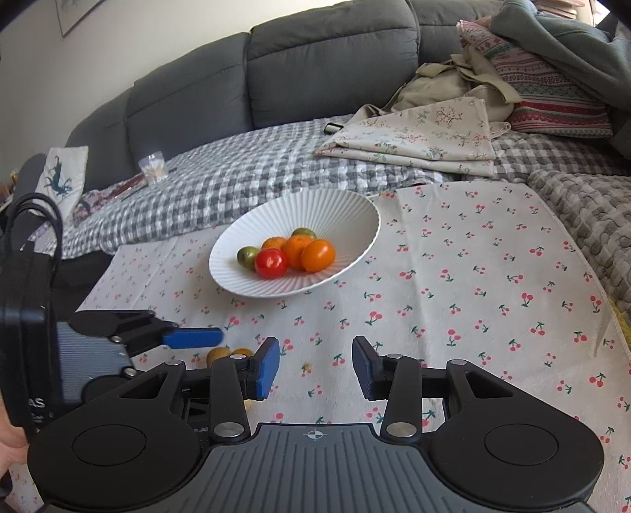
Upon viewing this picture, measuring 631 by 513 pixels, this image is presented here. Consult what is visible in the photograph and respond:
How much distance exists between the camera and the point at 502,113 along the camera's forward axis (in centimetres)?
43.0

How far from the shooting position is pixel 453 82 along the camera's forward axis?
1.708ft

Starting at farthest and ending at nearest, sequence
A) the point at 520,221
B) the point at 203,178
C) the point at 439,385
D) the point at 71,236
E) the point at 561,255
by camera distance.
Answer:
the point at 71,236 → the point at 203,178 → the point at 520,221 → the point at 561,255 → the point at 439,385

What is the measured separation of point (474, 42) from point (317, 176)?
547 mm

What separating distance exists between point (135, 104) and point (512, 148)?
1342 millimetres

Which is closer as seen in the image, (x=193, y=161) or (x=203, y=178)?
(x=203, y=178)

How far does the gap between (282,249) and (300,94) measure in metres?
0.688

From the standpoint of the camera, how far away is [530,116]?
1.282 ft

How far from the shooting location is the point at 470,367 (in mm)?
80

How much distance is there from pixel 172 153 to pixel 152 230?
59.8 centimetres

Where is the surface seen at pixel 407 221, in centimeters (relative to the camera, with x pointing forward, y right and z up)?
(37.8, 12.2, 6.8)

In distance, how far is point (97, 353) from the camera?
149 millimetres

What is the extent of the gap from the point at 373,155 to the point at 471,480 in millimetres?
471

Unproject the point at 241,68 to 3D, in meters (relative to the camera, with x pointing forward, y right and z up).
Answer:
(0.831, -0.264, 0.719)

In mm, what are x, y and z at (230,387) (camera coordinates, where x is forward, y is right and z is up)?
(74, -24, -32)

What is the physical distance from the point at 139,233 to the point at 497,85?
0.782 meters

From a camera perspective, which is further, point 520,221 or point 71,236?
point 71,236

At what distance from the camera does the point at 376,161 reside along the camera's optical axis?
0.453m

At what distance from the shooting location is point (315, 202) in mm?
414

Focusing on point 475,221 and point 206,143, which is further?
point 206,143

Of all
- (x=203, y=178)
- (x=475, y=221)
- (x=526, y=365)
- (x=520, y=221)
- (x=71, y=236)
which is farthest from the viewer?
(x=71, y=236)

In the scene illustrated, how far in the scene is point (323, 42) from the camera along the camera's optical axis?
71.5cm

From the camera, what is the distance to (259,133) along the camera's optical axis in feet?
2.667
